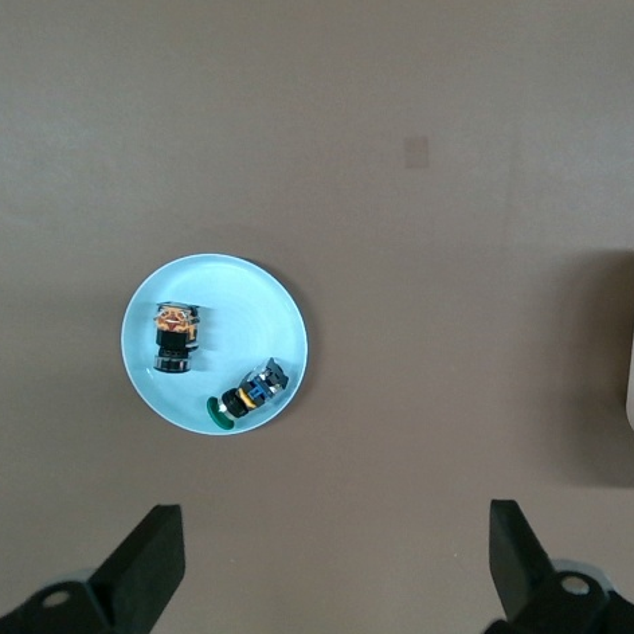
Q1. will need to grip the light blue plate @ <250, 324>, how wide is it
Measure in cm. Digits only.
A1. 18.6

